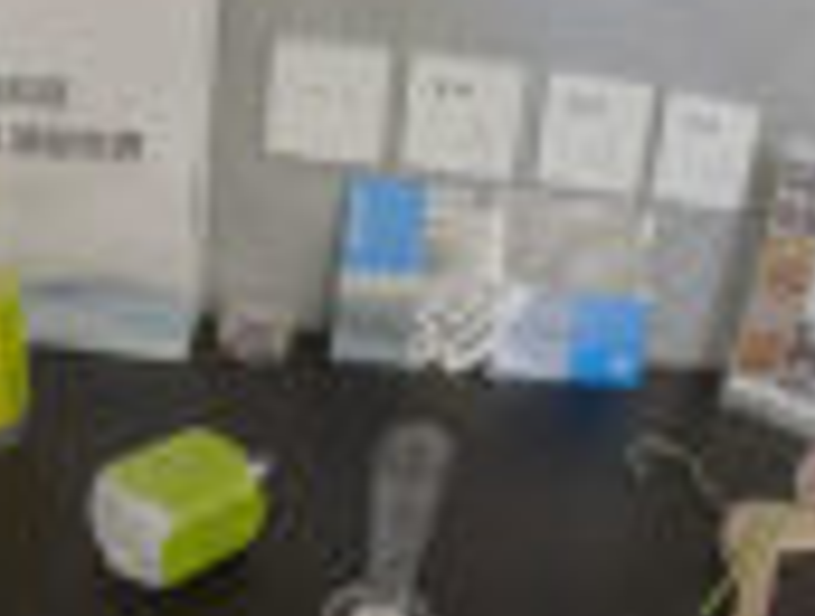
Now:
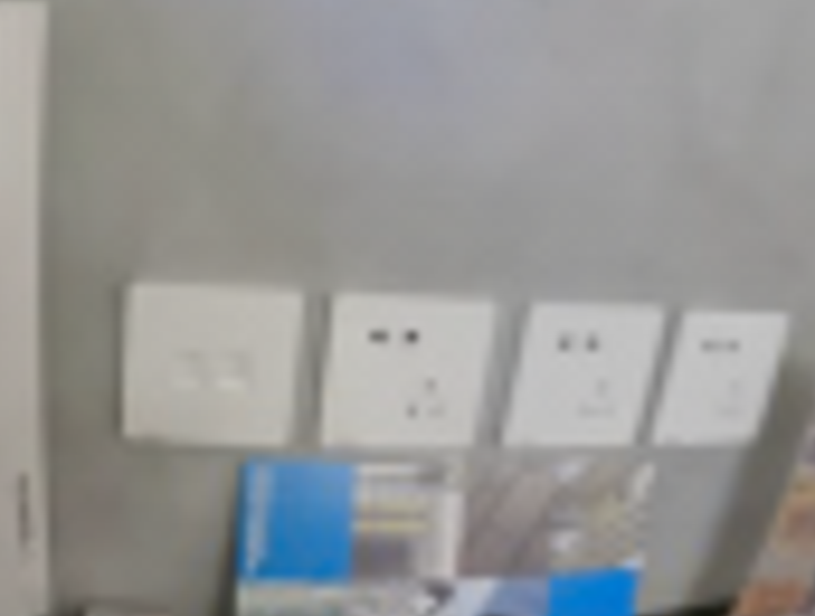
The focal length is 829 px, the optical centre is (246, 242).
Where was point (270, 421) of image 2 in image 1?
[366, 143]
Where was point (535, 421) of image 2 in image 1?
[558, 165]
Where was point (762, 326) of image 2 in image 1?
[738, 115]
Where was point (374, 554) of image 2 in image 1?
[439, 256]
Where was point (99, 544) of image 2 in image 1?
[240, 243]
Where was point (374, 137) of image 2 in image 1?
out of view
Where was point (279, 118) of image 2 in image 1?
out of view
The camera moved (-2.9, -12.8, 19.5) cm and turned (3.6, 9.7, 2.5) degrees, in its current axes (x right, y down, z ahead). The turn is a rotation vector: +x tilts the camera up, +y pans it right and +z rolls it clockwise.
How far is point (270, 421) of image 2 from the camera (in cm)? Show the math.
Same point in image 1: (366, 143)
Lens distortion: small
Without the rotation = (366, 143) rotated by (-3.6, -9.7, -2.5) degrees = (221, 194)
Disparity in y = 194 - 421 = -227 px
Pixels from centre = 194 - 242 = -48 px
Depth = (focal length × move down - pixels from centre × move ahead) / disparity = (829 × (-12.8) - (-48) × 19.5) / (-227) = (-10611.2 - (-936)) / (-227) = -9675.2 / (-227) = 42.6 cm
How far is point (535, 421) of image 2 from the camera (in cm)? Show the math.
Same point in image 1: (558, 165)
Lens distortion: too large to triangulate
Depth ≈ 43.0 cm
